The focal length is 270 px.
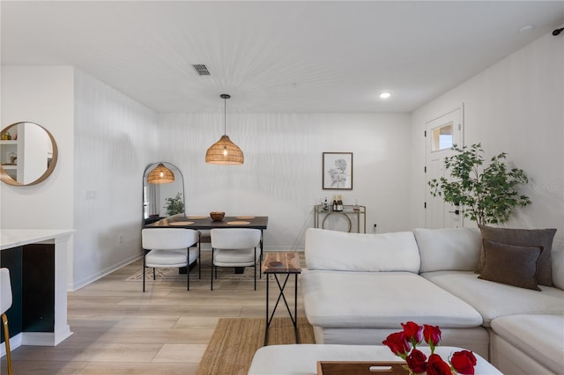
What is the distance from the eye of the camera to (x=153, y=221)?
5105mm

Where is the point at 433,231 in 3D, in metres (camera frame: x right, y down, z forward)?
(1.53, 0.44, 2.70)

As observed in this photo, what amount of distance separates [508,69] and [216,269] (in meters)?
4.40

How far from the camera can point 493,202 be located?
2.73 m

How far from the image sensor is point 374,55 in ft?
9.75

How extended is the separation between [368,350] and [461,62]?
3371 millimetres

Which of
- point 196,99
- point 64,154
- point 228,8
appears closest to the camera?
point 228,8

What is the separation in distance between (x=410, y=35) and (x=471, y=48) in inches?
32.1

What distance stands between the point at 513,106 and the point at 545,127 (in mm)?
487

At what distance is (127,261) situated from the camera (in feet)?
14.4

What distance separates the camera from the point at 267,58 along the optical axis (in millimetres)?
3072

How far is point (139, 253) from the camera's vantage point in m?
4.77

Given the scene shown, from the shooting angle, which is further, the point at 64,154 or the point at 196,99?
the point at 196,99

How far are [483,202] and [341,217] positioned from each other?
277 cm

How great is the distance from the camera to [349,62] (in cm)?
317

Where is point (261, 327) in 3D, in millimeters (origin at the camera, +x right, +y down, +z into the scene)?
(-187, 1272, 2414)

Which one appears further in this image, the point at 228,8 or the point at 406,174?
the point at 406,174

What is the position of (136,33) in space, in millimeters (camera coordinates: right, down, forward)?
(-1402, -1478, 2564)

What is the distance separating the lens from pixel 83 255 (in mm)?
3426

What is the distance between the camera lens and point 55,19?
2.37 metres

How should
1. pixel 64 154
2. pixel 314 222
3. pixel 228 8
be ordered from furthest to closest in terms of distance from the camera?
1. pixel 314 222
2. pixel 64 154
3. pixel 228 8

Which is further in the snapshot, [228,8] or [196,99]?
[196,99]

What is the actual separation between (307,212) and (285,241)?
741 millimetres
